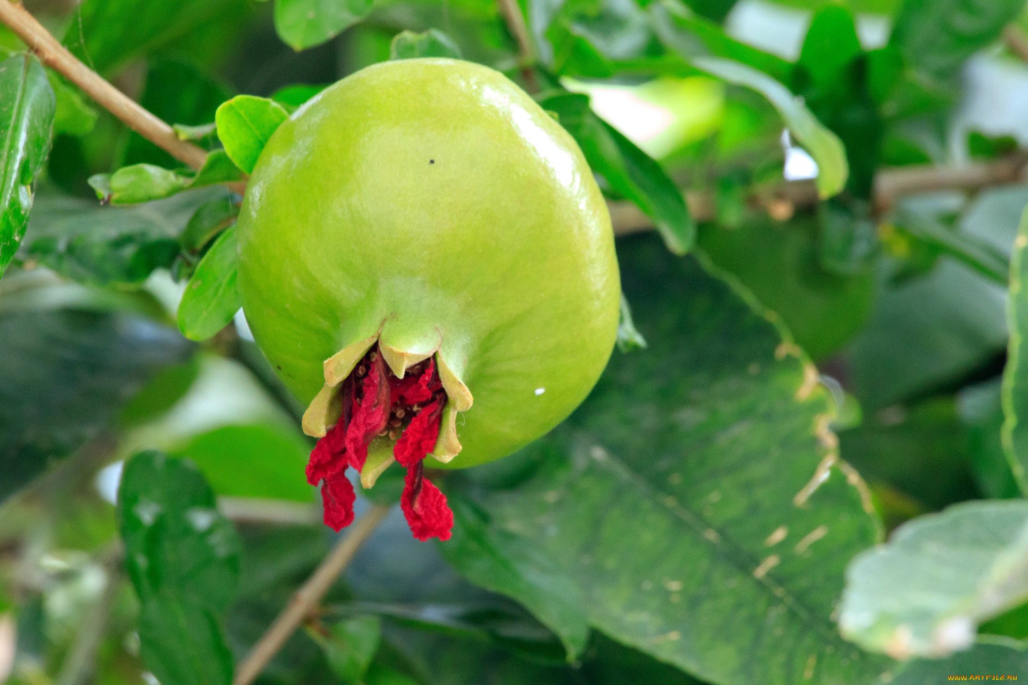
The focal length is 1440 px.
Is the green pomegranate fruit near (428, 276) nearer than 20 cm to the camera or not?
no

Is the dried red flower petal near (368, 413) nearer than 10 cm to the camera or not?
no

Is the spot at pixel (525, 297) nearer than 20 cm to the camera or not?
no

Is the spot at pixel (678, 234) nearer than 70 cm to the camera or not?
yes

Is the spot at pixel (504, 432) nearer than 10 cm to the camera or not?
no

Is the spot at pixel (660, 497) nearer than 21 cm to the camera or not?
no

